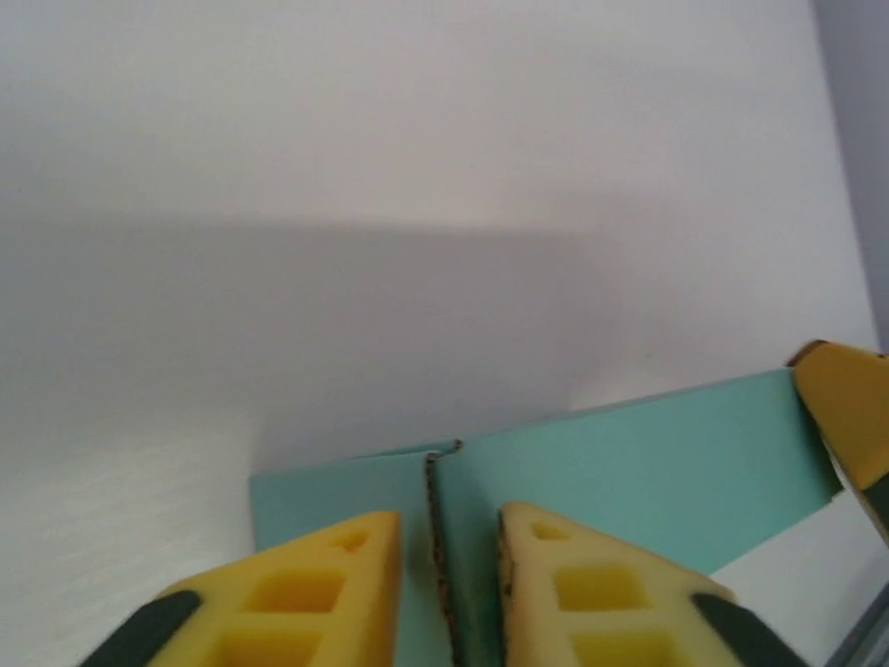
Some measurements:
Along the approach vector, what's the offset from the TCP to the box located at (653, 466)? Answer in cm. Digits only.
2.8
Find the left/right offset of the box located at (653, 466) relative to the tips of the gripper. Answer in cm.
right: 4.5
